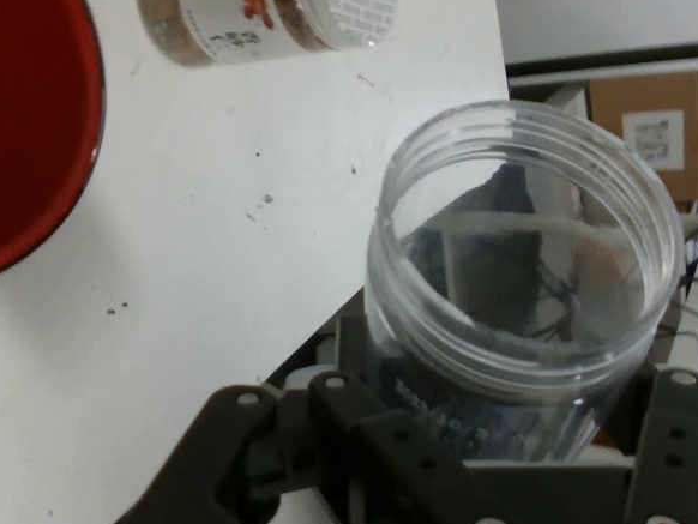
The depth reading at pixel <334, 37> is 13.2 in.
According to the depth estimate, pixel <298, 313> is 19.5 in from the camera.
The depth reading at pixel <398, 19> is 22.9 in.
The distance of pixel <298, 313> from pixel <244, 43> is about 7.8 in.
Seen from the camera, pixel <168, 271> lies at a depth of 15.8 in.
